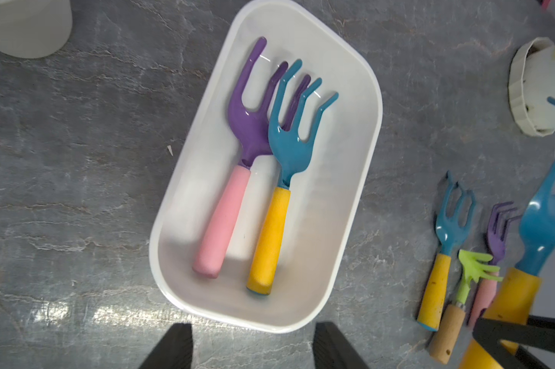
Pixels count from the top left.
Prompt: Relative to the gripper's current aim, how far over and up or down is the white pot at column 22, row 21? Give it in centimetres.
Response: 12.9 left / 10.3 up

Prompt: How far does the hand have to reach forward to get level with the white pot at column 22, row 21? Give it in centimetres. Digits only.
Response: 11.0

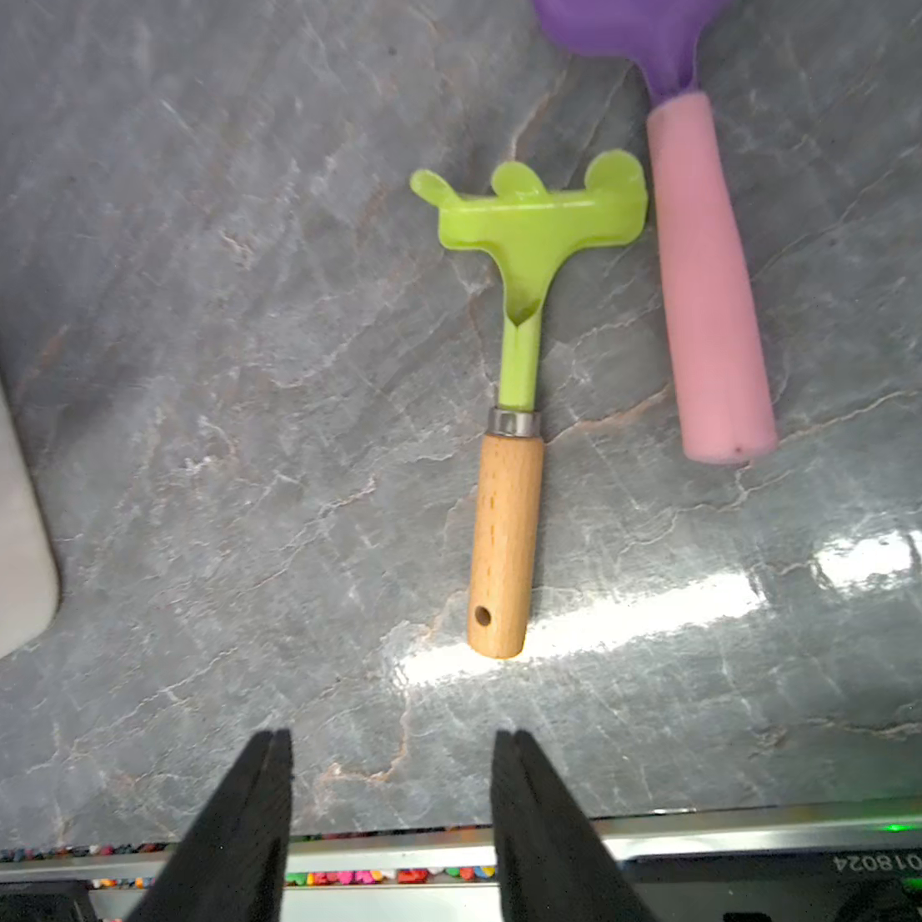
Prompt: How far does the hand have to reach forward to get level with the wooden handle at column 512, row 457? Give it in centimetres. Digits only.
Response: 11.5

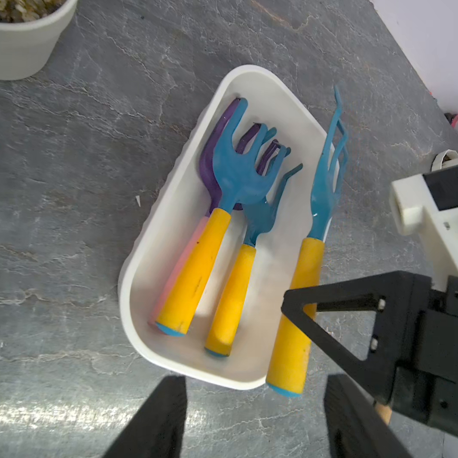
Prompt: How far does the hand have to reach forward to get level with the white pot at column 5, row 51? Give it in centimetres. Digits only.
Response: 12.0

